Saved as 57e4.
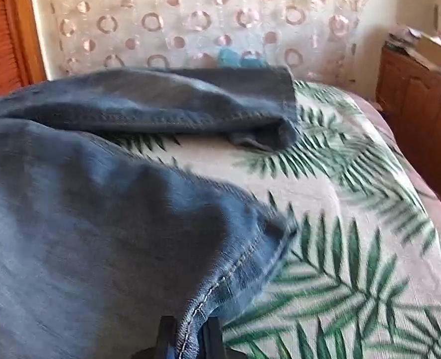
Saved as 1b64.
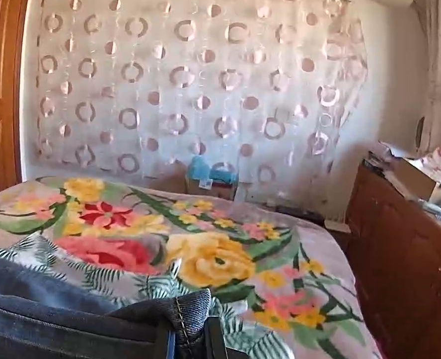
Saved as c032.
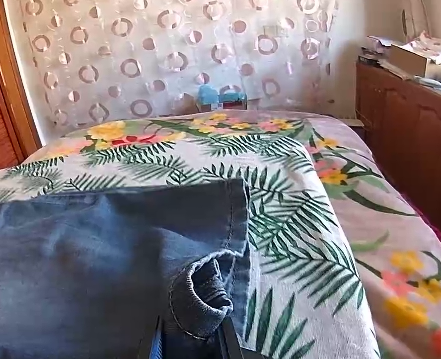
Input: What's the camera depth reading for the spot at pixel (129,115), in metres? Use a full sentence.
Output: The camera sees the spot at pixel (129,115) at a depth of 2.08 m.
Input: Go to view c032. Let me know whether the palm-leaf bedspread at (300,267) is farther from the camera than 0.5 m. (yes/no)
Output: no
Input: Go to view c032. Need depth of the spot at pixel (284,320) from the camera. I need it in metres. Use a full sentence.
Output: The depth at the spot at pixel (284,320) is 0.17 m.
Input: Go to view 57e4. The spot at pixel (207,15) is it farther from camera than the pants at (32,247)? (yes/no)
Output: yes
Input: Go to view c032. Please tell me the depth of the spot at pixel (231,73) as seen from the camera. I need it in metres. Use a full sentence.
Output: The distance from the camera to the spot at pixel (231,73) is 1.96 m.
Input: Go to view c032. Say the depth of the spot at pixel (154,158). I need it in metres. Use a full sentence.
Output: Relative to the camera, the spot at pixel (154,158) sits at a depth of 0.41 m.
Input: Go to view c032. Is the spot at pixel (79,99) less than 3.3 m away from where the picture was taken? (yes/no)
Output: yes
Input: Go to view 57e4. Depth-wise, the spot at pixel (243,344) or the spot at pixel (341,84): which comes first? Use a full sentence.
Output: Measured from the camera, the closer of the spot at pixel (243,344) and the spot at pixel (341,84) is the spot at pixel (243,344).
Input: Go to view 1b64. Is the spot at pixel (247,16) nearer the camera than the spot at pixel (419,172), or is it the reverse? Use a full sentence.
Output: Comparing the spot at pixel (247,16) with the spot at pixel (419,172), the nearer to the camera is the spot at pixel (419,172).
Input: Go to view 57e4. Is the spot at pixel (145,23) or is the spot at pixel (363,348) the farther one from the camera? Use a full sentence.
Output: Between the spot at pixel (145,23) and the spot at pixel (363,348), the more distant from the lens is the spot at pixel (145,23).
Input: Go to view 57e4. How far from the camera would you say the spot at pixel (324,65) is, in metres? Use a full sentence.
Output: The spot at pixel (324,65) is at a depth of 1.83 m.
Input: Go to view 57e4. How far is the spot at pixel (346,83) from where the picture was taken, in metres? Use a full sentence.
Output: In camera coordinates, the spot at pixel (346,83) has a depth of 1.87 m.
